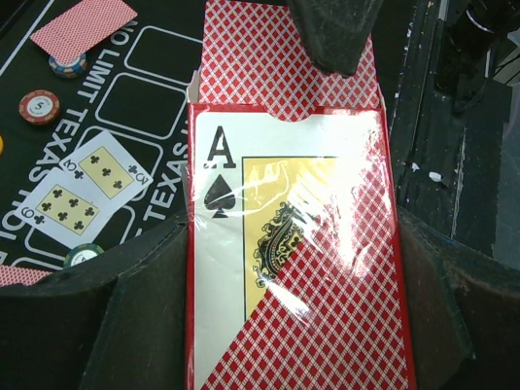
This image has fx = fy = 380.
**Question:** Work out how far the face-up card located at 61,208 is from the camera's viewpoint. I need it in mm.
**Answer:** 406 mm.

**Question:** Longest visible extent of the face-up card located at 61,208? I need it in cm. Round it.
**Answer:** around 9 cm

